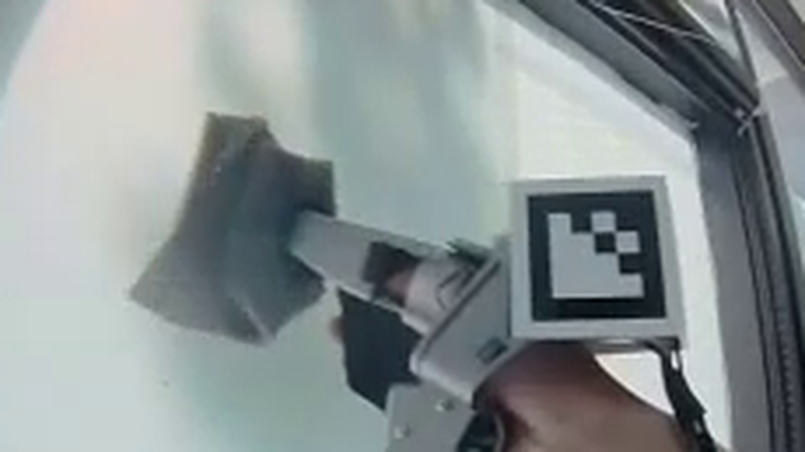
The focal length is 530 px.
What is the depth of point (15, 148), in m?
0.231
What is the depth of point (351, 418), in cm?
30.7
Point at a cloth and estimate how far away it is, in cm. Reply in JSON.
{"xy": [225, 243], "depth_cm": 25.4}
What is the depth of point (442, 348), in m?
0.216
